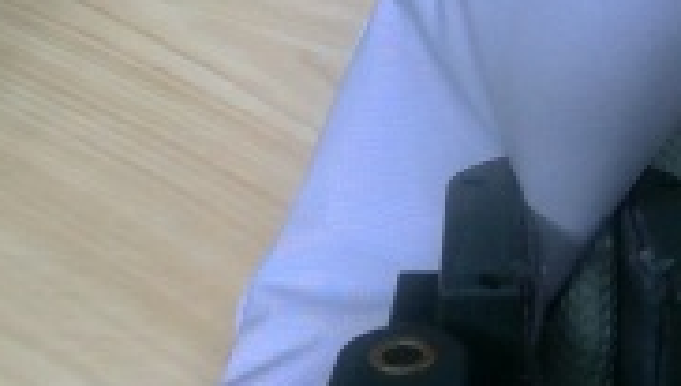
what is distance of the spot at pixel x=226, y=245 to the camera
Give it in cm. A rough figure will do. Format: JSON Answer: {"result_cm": 21}
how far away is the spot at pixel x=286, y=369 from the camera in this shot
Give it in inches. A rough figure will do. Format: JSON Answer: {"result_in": 4}
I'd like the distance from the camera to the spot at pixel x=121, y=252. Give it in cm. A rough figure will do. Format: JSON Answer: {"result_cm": 22}
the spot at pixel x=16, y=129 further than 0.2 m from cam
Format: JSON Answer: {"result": true}
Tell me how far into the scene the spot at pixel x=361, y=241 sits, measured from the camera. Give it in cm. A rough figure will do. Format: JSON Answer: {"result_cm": 11}
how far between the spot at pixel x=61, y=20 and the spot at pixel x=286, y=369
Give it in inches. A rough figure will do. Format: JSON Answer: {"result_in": 7}
